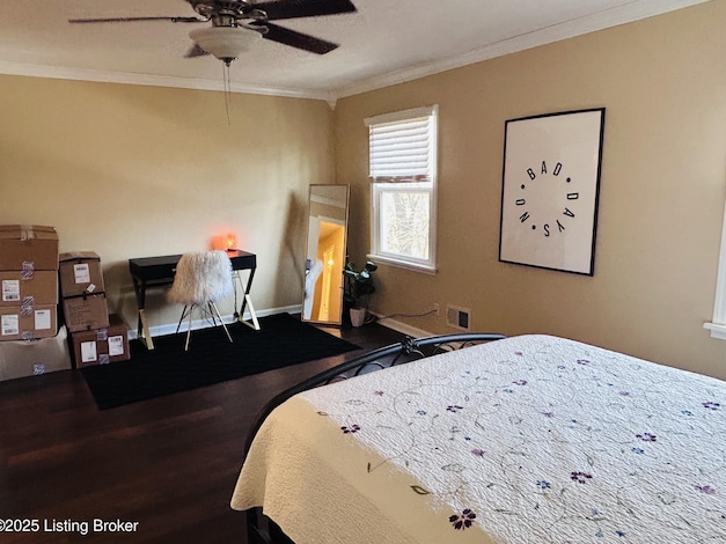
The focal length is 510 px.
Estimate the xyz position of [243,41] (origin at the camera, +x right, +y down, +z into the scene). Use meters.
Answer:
(-0.47, -0.90, 2.00)

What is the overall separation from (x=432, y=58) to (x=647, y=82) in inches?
63.7

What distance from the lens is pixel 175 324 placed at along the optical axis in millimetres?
4766

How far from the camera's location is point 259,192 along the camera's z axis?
5.06 meters

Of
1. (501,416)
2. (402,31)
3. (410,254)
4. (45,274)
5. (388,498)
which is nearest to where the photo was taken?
(388,498)

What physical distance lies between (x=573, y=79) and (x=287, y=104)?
9.53 ft

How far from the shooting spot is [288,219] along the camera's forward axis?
529 centimetres

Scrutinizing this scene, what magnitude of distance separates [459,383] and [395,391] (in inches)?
8.9

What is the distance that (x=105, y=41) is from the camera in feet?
10.7

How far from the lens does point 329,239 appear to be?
16.5 ft

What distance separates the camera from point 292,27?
9.52 feet

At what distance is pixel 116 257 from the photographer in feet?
14.5

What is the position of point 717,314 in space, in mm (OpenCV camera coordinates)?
(1729, 206, 2506)

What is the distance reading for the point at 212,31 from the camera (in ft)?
6.38

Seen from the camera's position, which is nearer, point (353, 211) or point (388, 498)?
point (388, 498)

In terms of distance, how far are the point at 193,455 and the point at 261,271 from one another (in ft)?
8.97

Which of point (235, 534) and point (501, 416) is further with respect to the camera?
point (235, 534)

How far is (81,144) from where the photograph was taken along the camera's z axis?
13.6 feet

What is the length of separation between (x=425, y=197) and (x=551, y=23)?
5.56 ft

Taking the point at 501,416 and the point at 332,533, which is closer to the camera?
the point at 332,533

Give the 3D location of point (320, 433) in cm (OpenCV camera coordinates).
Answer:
(-12, 43, 138)

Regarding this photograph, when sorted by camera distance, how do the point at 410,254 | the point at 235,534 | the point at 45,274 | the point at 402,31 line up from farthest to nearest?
the point at 410,254, the point at 45,274, the point at 402,31, the point at 235,534

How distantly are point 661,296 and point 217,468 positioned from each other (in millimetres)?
2453
